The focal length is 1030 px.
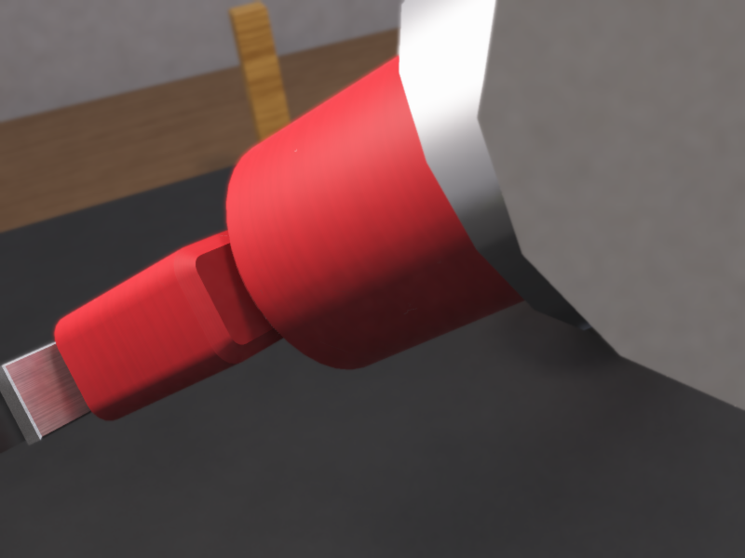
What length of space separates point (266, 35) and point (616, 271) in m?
1.808

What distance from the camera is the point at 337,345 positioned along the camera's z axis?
0.236 meters

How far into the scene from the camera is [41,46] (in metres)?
2.755

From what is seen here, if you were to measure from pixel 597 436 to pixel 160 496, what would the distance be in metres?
0.207

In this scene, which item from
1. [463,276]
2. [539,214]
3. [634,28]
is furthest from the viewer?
[463,276]

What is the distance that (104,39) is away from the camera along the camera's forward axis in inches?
109.94

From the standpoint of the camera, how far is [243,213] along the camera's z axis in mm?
233

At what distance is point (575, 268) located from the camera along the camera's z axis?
164mm

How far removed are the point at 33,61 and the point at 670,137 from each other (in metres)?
2.846

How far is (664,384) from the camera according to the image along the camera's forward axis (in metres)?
0.503

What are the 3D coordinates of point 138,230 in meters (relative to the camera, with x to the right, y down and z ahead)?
(-0.166, -0.035, 0.730)

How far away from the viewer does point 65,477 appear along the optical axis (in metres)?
0.510

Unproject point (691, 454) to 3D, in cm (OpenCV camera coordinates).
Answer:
(14.2, 7.8, 46.0)

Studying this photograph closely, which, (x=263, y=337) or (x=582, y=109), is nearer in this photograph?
(x=582, y=109)

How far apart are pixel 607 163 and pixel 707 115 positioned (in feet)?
0.052

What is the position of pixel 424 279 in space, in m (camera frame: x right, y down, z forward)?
(0.011, 0.000, 0.215)

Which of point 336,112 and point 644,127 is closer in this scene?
point 644,127

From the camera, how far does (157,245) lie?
70.6cm

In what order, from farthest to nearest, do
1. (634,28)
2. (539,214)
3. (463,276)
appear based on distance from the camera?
(463,276) → (539,214) → (634,28)

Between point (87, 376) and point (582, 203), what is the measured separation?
0.142 m

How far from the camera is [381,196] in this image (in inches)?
8.25

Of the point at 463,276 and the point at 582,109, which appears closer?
the point at 582,109

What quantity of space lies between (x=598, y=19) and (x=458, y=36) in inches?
1.88
